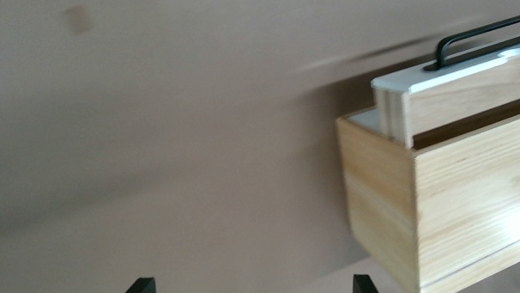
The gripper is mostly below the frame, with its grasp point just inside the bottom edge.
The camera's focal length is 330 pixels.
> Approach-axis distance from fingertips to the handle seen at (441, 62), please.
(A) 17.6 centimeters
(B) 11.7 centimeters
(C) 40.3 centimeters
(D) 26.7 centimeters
(D) 26.7 centimeters
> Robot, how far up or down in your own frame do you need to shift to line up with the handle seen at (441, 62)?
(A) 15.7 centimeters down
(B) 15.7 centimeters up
(B) 15.7 centimeters up
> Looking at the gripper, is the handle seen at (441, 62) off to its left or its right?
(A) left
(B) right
(B) right
